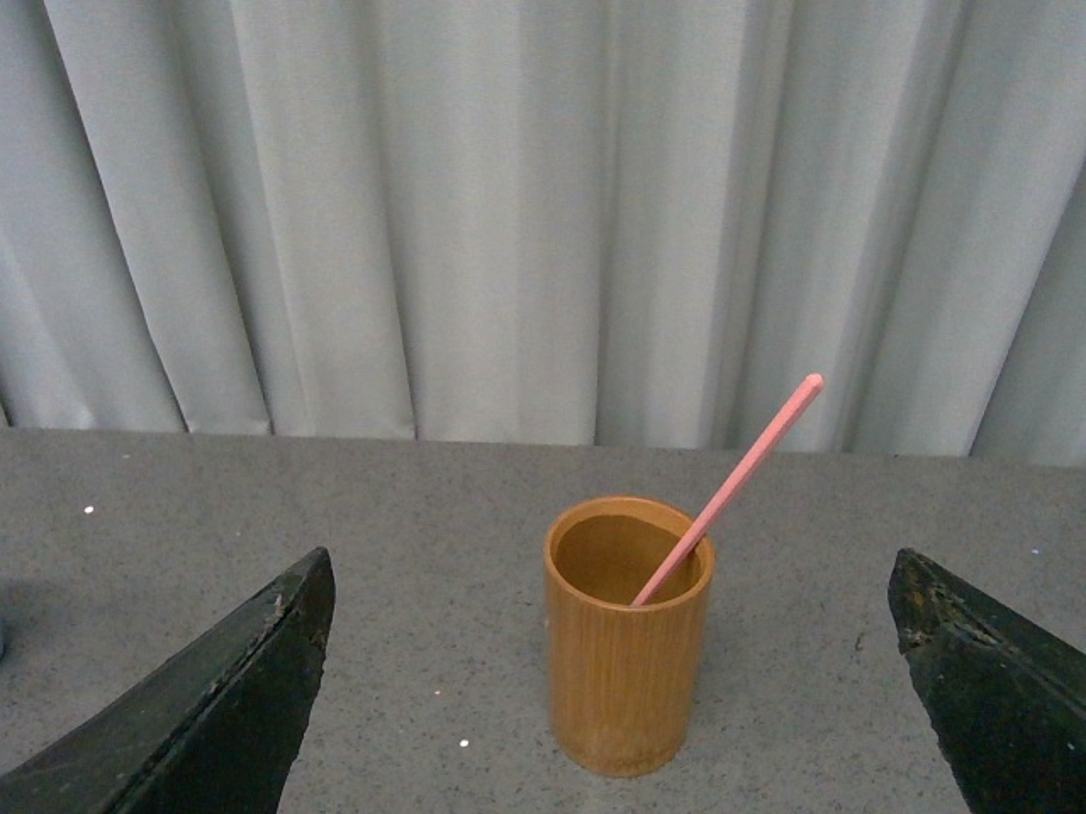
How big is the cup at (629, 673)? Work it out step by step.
Real span ~ 14.9 cm
Edges: (629, 497), (629, 775)
Apparent span = 775 - 497 = 278 px
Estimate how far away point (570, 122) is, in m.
0.50
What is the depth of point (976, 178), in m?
0.54
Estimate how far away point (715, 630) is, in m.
0.45
